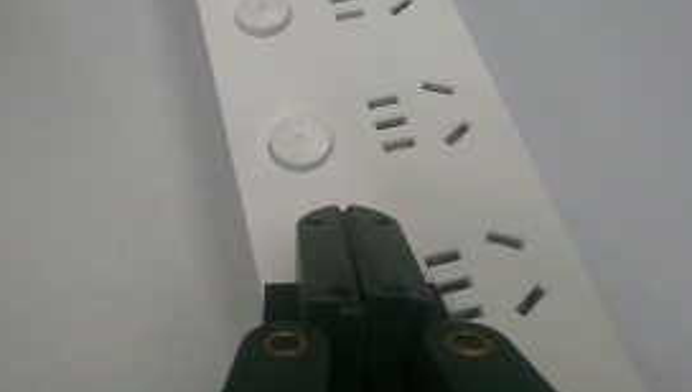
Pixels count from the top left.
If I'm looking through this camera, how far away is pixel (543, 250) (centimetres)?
That's 12.2 centimetres.
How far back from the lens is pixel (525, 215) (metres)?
Looks like 0.126 metres.
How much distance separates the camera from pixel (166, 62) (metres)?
Close to 0.181 metres.
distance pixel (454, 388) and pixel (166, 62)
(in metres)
roughly 0.154 metres
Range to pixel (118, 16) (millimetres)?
189 millimetres or so.
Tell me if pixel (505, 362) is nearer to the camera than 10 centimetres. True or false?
True
